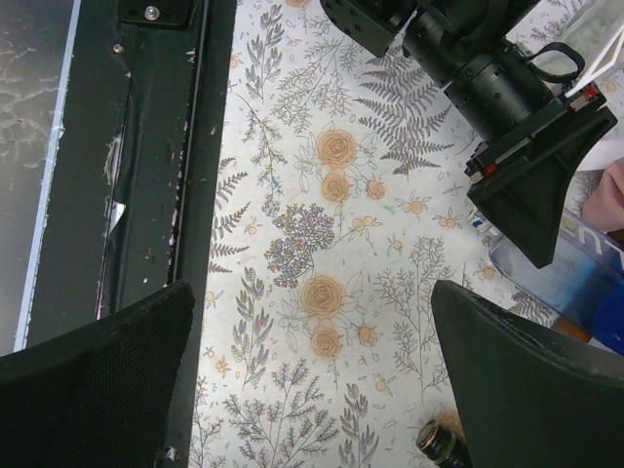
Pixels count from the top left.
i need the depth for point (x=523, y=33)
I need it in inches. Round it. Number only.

18

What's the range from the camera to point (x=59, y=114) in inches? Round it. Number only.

16

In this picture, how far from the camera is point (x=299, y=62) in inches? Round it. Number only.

17

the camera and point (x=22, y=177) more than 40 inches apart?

No.

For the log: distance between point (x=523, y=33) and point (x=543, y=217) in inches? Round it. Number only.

10

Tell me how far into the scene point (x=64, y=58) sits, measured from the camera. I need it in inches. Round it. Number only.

17

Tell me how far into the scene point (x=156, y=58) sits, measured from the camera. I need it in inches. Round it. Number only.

17

